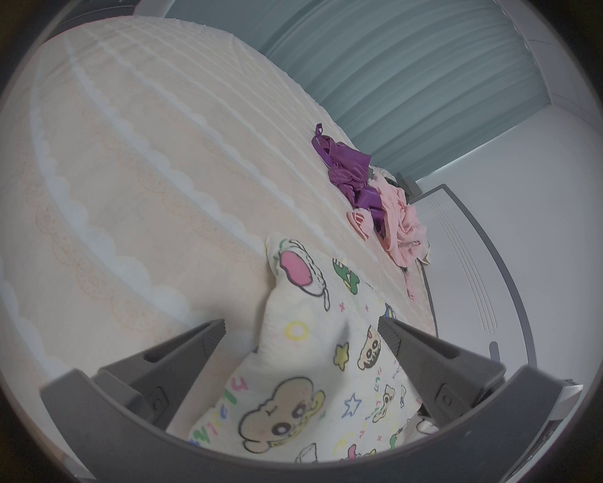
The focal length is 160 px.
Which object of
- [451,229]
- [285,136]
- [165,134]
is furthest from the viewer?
[451,229]

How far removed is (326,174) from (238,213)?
247mm

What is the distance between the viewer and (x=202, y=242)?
0.107m

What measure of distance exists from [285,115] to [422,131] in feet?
4.708

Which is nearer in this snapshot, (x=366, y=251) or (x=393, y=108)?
(x=366, y=251)

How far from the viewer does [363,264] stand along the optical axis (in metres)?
0.280

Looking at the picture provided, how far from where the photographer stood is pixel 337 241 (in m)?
0.242

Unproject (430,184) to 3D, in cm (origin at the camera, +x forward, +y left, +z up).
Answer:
(116.4, -115.0, 50.3)

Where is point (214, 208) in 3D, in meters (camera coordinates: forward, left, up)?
(0.123, 0.071, 0.028)

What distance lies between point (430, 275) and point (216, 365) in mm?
1035

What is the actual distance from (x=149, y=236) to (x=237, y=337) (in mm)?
89

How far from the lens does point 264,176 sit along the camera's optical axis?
18.3cm

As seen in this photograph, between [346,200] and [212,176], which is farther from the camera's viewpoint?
[346,200]

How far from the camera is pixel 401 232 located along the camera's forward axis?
0.412 meters

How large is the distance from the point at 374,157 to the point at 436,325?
1.415 m

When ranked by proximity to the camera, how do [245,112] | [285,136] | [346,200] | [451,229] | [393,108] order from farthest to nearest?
[393,108] > [451,229] > [346,200] > [285,136] > [245,112]

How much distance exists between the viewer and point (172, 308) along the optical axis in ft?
0.252

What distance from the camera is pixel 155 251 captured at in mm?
81

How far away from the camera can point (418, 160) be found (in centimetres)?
123.0

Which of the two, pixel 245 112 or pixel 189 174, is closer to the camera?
pixel 189 174

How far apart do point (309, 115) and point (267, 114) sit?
31.8 cm

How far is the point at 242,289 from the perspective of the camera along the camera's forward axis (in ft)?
0.379

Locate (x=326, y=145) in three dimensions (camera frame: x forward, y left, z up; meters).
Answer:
(0.391, -0.068, 0.255)
